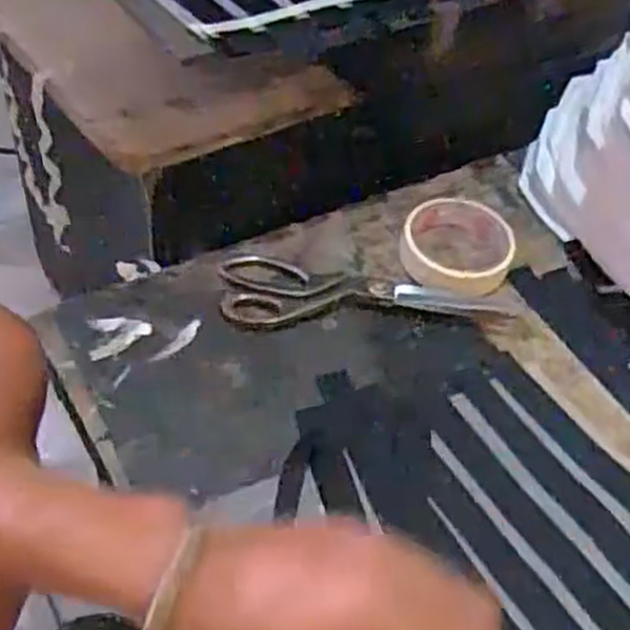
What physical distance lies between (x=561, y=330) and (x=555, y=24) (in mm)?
260

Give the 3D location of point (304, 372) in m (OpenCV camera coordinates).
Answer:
(-0.009, 0.043, 0.602)

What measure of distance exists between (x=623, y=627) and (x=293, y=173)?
0.469m

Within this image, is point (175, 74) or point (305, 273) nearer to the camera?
point (305, 273)

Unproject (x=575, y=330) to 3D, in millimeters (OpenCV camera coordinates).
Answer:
(201, 14, 672)

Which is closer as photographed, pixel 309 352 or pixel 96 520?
pixel 96 520

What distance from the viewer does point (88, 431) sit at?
1.799 ft

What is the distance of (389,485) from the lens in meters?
0.545

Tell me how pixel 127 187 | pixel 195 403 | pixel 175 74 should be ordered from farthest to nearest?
pixel 127 187 → pixel 175 74 → pixel 195 403

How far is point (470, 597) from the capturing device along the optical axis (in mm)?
332

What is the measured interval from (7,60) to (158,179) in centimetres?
22.2

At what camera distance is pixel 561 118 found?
30.84 inches

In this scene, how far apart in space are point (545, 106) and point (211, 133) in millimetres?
301

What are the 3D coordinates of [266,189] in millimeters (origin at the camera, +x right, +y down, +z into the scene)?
(-47, -115, 791)

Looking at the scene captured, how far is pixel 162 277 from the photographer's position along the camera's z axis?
647 mm

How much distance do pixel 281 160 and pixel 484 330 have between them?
0.257 m

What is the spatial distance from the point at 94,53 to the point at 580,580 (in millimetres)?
585

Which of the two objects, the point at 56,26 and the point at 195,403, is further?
the point at 56,26

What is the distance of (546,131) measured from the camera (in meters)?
0.777

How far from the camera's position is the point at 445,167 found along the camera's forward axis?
2.612ft

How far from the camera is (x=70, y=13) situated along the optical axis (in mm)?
784

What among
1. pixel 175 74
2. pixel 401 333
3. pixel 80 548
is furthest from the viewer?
pixel 175 74

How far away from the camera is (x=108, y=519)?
351mm
